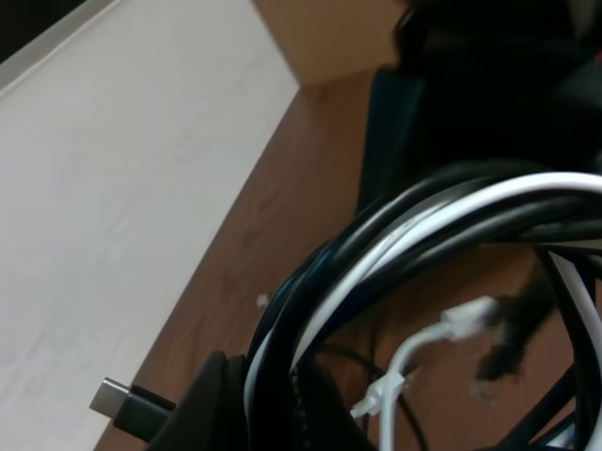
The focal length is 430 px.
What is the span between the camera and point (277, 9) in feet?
2.819

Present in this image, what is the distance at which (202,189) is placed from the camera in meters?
0.705

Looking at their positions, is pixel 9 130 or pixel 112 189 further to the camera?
pixel 112 189

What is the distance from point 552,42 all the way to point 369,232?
0.095 meters

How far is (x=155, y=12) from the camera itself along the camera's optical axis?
0.646m

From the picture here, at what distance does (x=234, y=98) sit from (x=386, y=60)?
32.5cm

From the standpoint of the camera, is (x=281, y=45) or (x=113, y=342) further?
(x=281, y=45)

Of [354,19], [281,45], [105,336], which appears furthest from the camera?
[281,45]

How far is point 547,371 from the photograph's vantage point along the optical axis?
364 millimetres

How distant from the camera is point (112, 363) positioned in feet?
1.771

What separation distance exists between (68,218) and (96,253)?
0.058 meters

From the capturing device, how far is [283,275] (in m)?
0.581

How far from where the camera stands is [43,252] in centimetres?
47.6

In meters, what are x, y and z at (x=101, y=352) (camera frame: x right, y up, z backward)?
(-0.258, -0.164, -0.528)

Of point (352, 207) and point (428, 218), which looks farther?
point (352, 207)

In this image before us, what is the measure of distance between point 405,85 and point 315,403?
115 millimetres

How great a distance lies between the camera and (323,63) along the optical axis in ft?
3.036

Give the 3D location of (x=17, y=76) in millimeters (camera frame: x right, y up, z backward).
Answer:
(-335, 177, -472)

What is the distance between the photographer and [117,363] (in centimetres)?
54.7

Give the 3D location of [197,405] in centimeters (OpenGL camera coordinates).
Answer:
(-1.6, -2.8, -6.4)

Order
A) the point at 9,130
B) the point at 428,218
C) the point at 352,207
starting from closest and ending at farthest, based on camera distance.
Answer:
the point at 428,218 → the point at 9,130 → the point at 352,207

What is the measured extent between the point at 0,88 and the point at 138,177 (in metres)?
0.199

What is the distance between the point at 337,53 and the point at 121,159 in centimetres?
53.0
